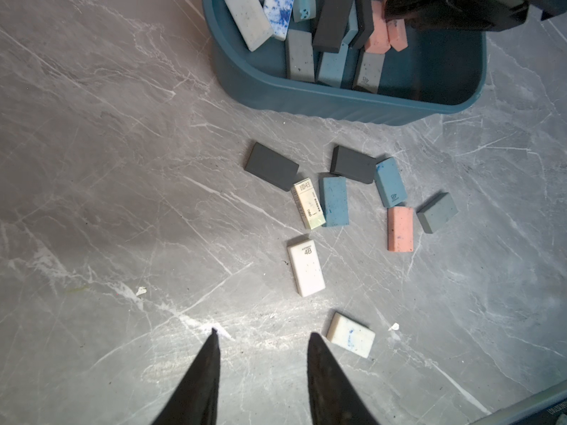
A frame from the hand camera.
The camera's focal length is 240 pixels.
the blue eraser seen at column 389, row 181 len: 4.4 cm.
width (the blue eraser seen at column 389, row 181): 2.8 cm.
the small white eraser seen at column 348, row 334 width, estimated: 2.4 cm.
